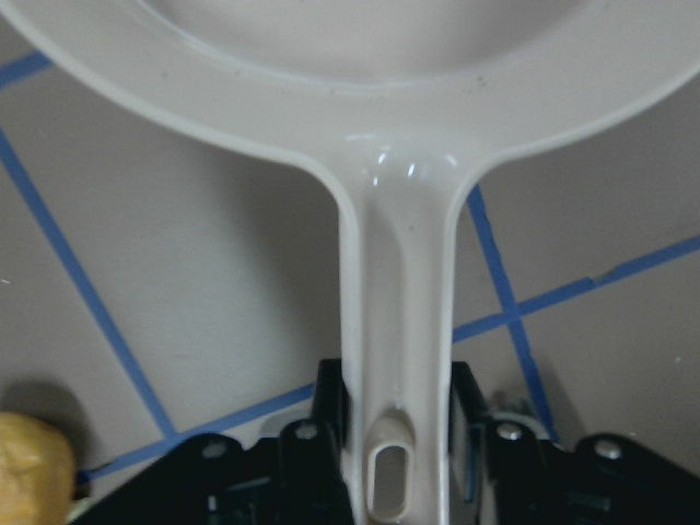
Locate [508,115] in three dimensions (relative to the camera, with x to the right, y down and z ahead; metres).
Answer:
(0.046, -0.044, 0.152)

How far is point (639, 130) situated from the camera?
302 mm

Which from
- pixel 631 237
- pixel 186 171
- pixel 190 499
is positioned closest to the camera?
pixel 190 499

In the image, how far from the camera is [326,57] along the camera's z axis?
0.533 feet

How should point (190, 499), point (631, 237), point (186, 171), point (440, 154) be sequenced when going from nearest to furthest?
point (190, 499) < point (440, 154) < point (186, 171) < point (631, 237)

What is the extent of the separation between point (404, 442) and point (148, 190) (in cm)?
22.6

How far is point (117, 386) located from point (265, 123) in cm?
25.5

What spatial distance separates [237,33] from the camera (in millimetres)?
158

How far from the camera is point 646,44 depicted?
0.482 feet

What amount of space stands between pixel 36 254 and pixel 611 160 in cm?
35.3

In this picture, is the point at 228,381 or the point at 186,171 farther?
the point at 228,381

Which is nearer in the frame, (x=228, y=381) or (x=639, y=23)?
(x=639, y=23)

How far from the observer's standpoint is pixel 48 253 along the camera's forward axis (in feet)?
1.00

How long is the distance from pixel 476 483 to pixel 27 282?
0.30 m

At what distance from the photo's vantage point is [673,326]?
333mm

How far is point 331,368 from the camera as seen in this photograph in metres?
0.14

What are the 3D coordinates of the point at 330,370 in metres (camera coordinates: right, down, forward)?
(-0.007, 0.031, 0.143)

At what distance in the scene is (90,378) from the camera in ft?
1.07

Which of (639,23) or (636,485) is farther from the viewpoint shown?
(639,23)

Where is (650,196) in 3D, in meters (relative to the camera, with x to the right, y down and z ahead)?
(0.183, -0.040, 0.313)

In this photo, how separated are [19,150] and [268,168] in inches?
5.62

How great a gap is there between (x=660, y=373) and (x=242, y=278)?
284 mm

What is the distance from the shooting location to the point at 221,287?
0.32 meters
